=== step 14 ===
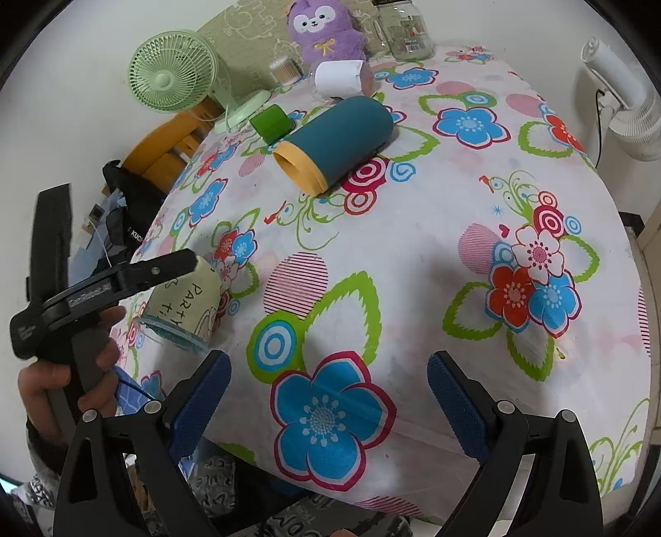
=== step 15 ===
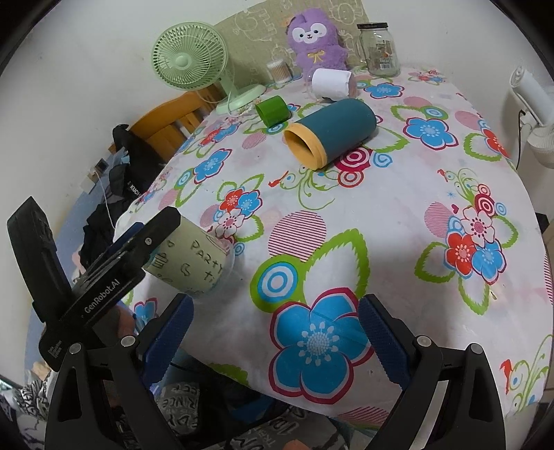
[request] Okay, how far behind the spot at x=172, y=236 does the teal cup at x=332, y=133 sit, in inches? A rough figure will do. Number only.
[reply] 2
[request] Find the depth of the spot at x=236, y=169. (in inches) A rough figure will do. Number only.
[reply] 13
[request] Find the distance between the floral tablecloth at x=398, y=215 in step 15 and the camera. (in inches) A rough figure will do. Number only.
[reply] 7
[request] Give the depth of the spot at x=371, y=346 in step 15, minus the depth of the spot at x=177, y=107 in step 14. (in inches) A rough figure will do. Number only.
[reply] -10
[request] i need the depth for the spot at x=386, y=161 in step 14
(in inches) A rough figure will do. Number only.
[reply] 8
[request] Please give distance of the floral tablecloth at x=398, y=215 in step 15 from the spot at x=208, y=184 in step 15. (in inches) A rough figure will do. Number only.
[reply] 11
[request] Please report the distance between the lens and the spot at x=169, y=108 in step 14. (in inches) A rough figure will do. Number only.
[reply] 15
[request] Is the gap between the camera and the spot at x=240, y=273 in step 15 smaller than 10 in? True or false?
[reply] true
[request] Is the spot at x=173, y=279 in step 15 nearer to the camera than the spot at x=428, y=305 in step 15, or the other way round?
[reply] spot at x=428, y=305 in step 15
